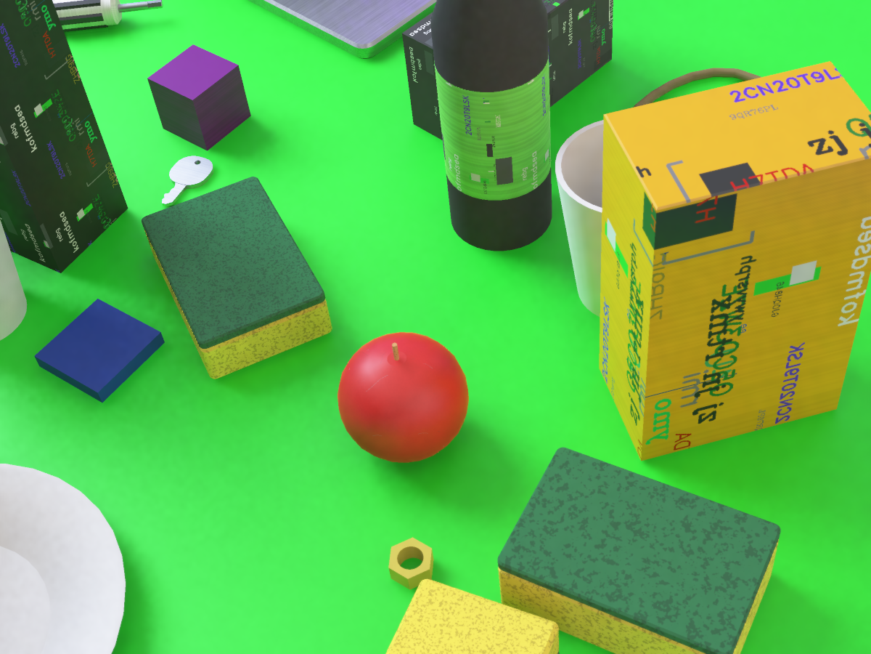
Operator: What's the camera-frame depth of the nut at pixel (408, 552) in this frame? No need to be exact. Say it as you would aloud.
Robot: sixty centimetres
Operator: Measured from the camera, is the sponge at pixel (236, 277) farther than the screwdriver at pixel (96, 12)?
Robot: no
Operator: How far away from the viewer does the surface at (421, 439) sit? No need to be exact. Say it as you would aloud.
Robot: sixty-one centimetres
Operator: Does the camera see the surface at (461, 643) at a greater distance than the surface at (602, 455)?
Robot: no
